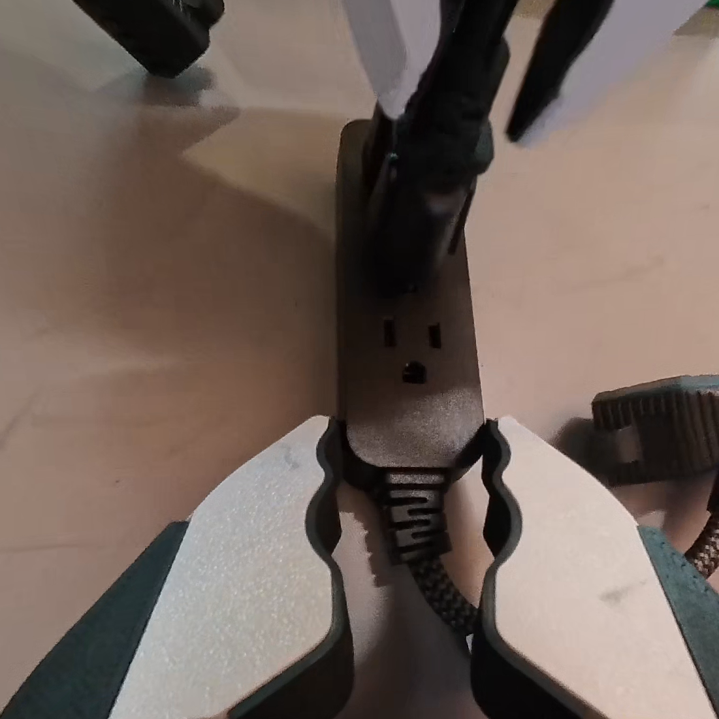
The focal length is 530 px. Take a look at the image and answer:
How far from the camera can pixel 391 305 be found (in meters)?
0.155

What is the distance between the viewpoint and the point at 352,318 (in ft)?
0.498

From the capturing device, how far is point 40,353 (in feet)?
0.525

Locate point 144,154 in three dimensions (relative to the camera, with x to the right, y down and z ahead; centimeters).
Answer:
(-6.9, -6.4, 20.0)

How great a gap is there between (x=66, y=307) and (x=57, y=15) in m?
0.119

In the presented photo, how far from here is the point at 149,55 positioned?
0.205m

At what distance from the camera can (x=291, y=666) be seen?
0.063m

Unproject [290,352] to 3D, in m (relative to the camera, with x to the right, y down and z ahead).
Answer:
(-0.020, 0.000, 0.171)

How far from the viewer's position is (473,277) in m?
0.195

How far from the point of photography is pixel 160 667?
2.56 inches

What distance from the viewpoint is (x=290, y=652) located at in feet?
0.215

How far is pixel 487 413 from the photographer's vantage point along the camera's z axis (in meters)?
0.169

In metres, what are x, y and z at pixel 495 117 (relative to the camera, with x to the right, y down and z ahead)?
(0.059, -0.096, 0.237)
